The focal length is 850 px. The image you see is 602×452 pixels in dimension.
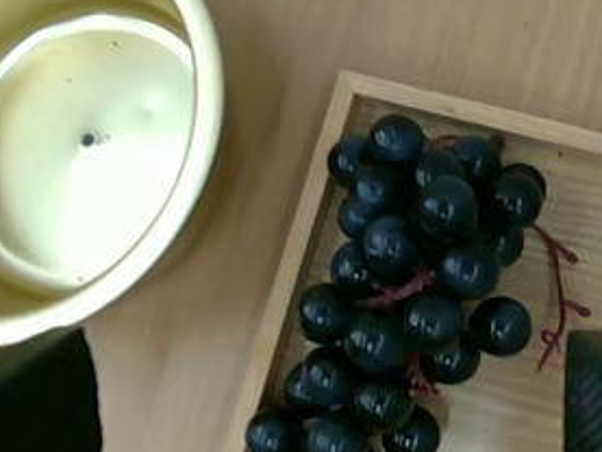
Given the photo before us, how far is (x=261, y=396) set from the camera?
328 mm

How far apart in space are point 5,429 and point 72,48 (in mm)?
316

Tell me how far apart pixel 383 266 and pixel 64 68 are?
189 mm

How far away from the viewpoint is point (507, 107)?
0.34 m

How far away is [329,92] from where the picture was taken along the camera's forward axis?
1.184ft

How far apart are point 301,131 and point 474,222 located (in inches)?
4.38

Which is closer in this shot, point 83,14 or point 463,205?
point 463,205

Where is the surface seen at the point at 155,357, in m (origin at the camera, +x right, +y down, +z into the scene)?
(-0.058, 0.053, 0.367)

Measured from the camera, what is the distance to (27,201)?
38.7cm

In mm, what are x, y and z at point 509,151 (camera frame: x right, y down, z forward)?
(83, -29, 327)

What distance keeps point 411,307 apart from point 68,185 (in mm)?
178

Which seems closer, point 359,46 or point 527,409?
point 527,409

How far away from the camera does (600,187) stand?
0.32m

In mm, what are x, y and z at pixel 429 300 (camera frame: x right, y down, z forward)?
(42, 24, 277)

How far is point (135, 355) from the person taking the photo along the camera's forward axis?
1.212 ft

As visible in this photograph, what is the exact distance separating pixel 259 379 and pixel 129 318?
0.242 feet

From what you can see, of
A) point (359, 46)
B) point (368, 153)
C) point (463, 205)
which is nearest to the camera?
point (463, 205)

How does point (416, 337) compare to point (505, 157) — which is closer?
point (416, 337)

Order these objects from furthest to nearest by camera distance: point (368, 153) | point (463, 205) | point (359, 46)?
1. point (359, 46)
2. point (368, 153)
3. point (463, 205)

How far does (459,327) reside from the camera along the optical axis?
274 millimetres

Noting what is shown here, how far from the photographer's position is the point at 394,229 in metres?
0.28

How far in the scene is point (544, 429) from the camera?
0.31 meters

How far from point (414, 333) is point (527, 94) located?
12.1cm
